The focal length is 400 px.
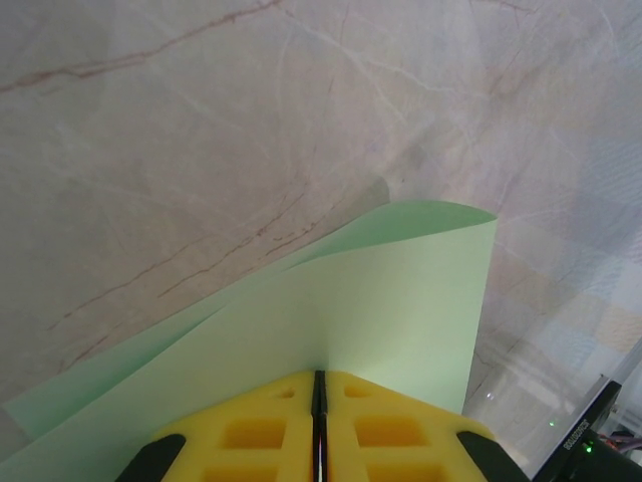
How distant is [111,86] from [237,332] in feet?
0.15

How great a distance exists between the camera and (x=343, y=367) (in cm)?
9.6

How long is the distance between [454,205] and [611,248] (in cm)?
17.8

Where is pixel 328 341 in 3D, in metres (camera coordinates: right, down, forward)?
(0.003, 0.022, 0.089)

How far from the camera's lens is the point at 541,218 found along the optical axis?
140mm

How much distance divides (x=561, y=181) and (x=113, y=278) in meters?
0.14

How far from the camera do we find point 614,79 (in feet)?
0.44

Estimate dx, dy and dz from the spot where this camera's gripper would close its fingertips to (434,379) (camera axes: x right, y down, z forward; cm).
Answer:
(4.0, 1.1, 4.1)

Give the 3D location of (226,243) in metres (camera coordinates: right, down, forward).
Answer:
(-0.014, 0.000, 0.064)

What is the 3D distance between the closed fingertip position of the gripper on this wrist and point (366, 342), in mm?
17

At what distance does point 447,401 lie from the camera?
146 mm

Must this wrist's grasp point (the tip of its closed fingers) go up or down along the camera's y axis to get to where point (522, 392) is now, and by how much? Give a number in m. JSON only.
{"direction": "down", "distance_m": 0.049}

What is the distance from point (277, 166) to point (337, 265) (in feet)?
0.09

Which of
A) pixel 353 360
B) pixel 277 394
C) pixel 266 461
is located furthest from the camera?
pixel 353 360

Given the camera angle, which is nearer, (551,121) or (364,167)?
(364,167)

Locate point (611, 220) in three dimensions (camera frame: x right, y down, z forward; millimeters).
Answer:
(150, -11, 198)

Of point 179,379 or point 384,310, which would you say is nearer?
point 179,379

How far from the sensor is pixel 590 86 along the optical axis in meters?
0.12

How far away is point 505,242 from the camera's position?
0.423 ft

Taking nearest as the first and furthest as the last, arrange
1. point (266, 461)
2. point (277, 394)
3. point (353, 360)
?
point (266, 461) < point (277, 394) < point (353, 360)

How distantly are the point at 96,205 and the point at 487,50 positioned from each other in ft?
0.27

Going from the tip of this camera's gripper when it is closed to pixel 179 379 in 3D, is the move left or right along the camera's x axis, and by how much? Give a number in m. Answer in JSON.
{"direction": "left", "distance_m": 0.024}

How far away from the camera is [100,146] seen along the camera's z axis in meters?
0.05

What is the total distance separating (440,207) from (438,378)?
0.07 metres

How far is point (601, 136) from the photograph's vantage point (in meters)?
0.15

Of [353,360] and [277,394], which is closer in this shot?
[277,394]

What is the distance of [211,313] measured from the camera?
0.07 meters
